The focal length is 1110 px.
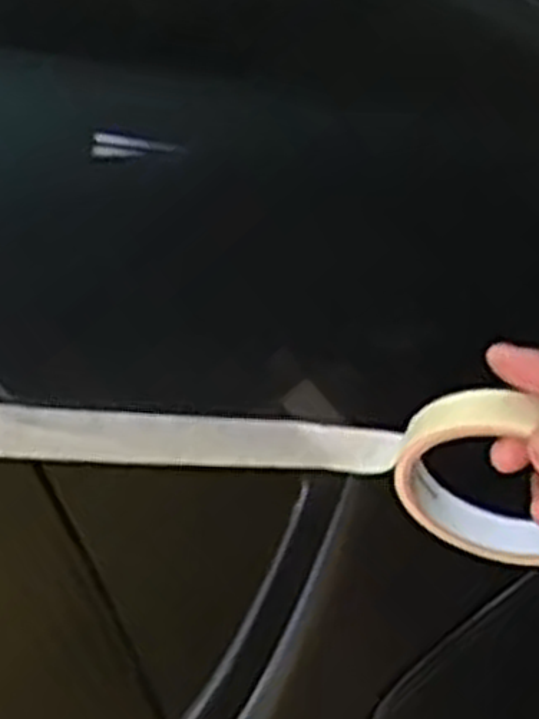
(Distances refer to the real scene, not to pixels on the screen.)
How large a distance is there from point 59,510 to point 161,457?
4.2cm

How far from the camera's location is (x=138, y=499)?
0.419 m

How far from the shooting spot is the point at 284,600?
469mm

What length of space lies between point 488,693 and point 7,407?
441 mm

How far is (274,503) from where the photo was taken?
0.455 metres

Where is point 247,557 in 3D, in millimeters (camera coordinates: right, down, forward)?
(-9, 81, 455)

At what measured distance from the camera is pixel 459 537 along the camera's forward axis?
0.469 meters

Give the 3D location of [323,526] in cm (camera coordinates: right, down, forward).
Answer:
(2.3, 7.1, 46.8)

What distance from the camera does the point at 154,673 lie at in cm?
43.7

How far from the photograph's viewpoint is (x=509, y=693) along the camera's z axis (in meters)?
0.703

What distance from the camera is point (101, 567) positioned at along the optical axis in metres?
0.416

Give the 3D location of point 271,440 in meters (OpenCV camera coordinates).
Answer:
(0.001, 0.033, 0.447)

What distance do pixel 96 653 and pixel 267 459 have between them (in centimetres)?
9.9

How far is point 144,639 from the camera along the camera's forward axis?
16.95 inches

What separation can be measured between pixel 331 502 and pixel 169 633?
0.085 meters

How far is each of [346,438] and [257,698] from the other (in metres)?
0.116

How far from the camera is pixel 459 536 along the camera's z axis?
469 mm
